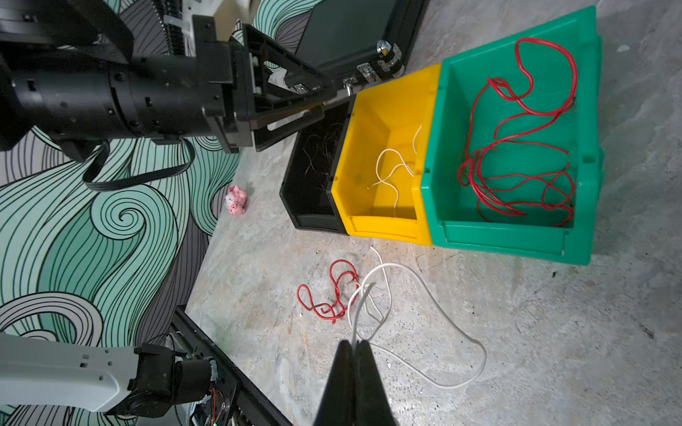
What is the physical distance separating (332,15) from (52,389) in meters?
0.685

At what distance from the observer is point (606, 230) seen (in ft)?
0.643

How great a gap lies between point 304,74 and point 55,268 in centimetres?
71.9

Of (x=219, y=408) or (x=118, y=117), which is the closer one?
(x=118, y=117)

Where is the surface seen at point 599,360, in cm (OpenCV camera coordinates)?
(19.1, 10.2, 17.8)

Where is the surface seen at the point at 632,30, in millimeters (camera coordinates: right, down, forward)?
(276, -163, 223)

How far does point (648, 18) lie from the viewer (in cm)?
21.6

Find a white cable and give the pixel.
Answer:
(395,264)

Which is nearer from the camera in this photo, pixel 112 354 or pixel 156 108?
pixel 156 108

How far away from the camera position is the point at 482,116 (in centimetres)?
28.9

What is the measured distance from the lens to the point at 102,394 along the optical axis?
1.149ft

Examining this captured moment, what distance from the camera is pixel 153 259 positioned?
68.7cm

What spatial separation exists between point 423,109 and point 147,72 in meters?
0.285

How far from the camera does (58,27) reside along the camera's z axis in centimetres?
15.1

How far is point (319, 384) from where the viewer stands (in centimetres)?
33.8

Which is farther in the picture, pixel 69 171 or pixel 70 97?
pixel 69 171

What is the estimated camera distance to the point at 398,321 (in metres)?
0.291

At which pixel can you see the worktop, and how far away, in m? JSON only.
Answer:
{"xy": [547, 338], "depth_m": 0.201}

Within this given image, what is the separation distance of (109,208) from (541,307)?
83.4cm
